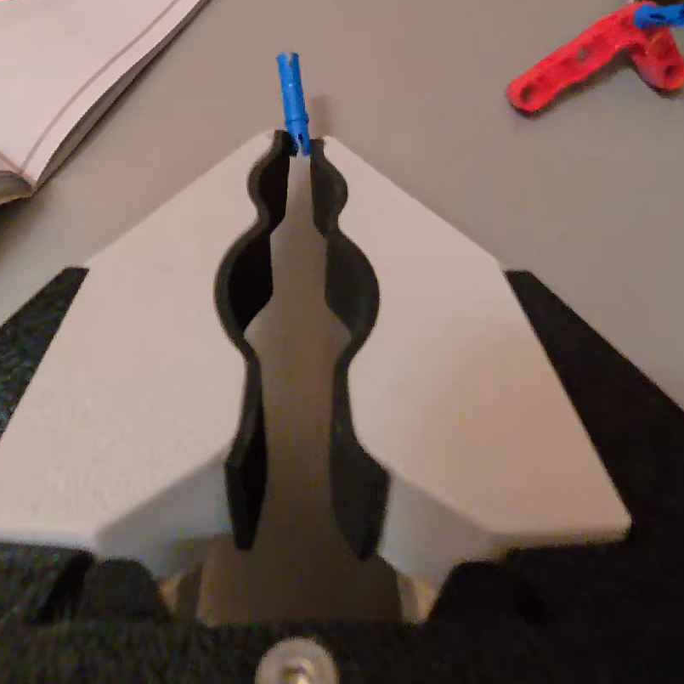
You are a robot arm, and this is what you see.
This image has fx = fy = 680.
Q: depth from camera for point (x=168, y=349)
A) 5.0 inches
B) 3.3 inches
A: B
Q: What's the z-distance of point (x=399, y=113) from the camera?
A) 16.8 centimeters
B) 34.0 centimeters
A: A
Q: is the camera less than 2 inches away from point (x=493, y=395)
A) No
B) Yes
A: A
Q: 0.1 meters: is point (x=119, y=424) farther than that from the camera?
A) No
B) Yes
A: A
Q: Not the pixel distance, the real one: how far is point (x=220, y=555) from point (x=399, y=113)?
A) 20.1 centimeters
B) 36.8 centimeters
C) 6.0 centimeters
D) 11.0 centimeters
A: D
